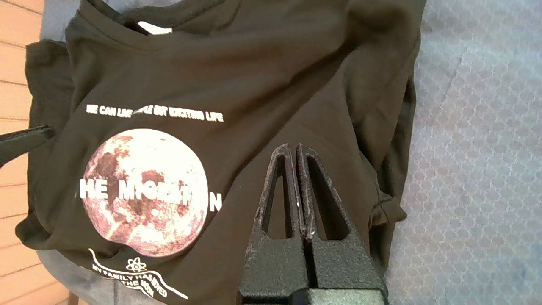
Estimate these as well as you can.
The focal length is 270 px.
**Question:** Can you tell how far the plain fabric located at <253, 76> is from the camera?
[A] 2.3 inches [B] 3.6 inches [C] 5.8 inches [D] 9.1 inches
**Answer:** D

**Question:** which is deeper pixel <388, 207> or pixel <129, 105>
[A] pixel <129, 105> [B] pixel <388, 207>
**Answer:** A

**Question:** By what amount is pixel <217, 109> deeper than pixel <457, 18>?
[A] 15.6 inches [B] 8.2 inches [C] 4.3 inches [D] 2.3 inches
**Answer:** D

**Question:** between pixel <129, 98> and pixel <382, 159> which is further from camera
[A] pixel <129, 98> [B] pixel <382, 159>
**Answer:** A

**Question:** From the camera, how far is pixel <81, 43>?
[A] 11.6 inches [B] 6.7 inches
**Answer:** A

